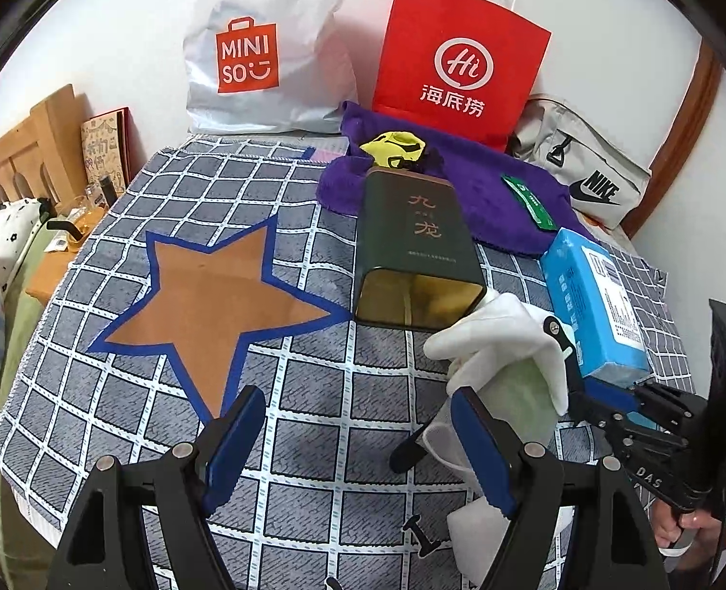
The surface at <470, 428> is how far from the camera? 0.090 meters
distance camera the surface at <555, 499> 0.048 meters
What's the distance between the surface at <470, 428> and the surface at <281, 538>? 0.123 meters
